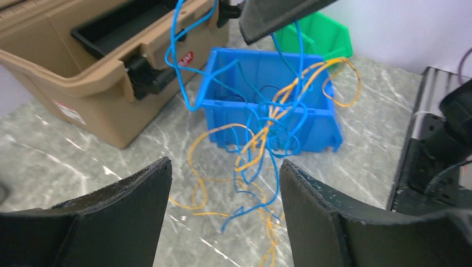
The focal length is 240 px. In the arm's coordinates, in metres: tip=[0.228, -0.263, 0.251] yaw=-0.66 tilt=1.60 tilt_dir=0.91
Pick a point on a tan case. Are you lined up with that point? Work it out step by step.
Tan case: at (79, 84)
Where the gripper would land, going straight down: (231, 261)
Gap right in the picture ≈ -0.187 m
Gap up in the picture ≈ 0.150 m
Picture right, in the arm's axes = (cos(yaw), sin(yaw)) = (cos(-0.66), sin(-0.66)) = (0.790, -0.613)
Picture up, in the arm's axes = (-sin(yaw), cos(yaw)) = (0.613, 0.790)
Move = gap right × picture right + gap up × picture up = -0.187 × (0.790, -0.613) + 0.150 × (0.613, 0.790) = (-0.056, 0.233) m
Target = tip + move = (0.228, -0.263) + (-0.056, 0.233) = (0.172, -0.030) m
Length of the move = √((-0.056)² + 0.233²) = 0.240 m
Lined up (within 0.02 m)? 0.240 ≥ 0.02, so no
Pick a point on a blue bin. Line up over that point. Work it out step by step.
Blue bin: at (266, 70)
Where the gripper would land, going straight down: (231, 261)
Gap right in the picture ≈ 0.061 m
Gap up in the picture ≈ 0.316 m
Picture right, in the arm's axes = (cos(yaw), sin(yaw)) = (cos(-0.66), sin(-0.66)) = (0.790, -0.613)
Picture up, in the arm's axes = (-sin(yaw), cos(yaw)) = (0.613, 0.790)
Move = gap right × picture right + gap up × picture up = 0.061 × (0.790, -0.613) + 0.316 × (0.613, 0.790) = (0.242, 0.212) m
Target = tip + move = (0.228, -0.263) + (0.242, 0.212) = (0.470, -0.051) m
Length of the move = √(0.242² + 0.212²) = 0.322 m
Already lined up (within 0.02 m)? 0.322 ≥ 0.02, so no
